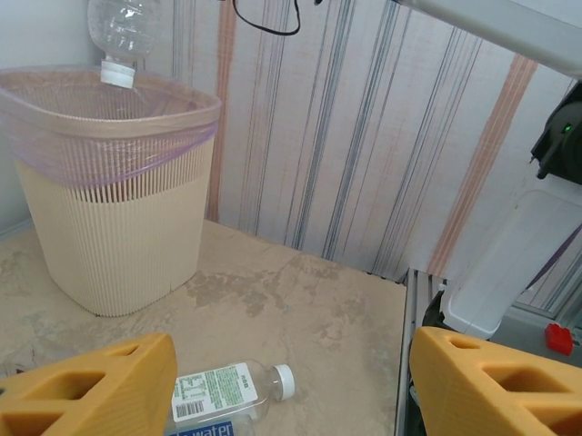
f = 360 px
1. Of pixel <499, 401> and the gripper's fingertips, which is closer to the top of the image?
the gripper's fingertips
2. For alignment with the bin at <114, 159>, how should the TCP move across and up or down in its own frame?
0.196 m to the left; 0.044 m down
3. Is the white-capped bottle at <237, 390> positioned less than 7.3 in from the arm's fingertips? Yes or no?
no
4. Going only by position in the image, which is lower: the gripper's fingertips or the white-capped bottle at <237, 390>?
the white-capped bottle at <237, 390>
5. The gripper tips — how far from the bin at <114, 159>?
0.369 m
